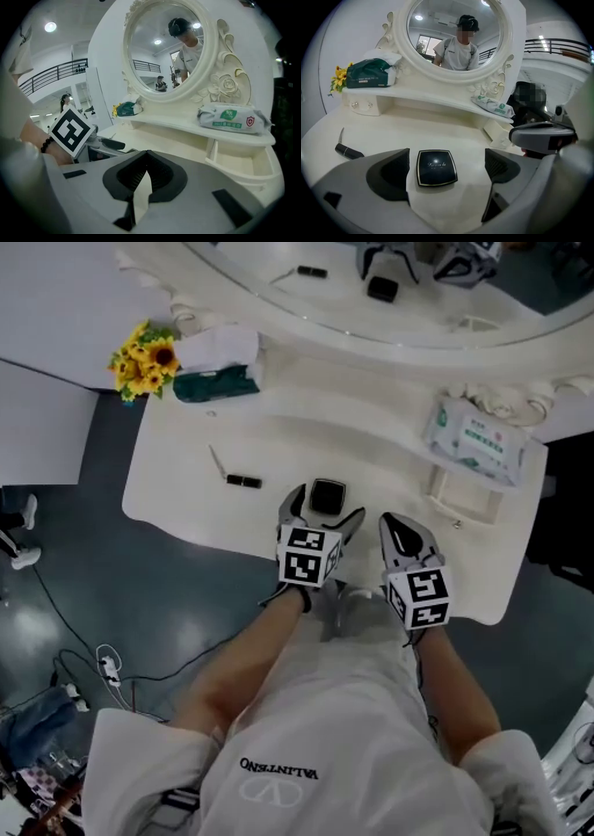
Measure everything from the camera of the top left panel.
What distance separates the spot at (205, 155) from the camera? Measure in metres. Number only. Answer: 0.152
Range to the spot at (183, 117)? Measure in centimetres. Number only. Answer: 23.2
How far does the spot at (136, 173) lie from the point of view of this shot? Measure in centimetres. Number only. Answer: 7.5
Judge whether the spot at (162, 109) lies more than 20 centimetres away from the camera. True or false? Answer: True
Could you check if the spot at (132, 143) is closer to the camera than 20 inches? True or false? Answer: True
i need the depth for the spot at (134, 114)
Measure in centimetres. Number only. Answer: 40.8
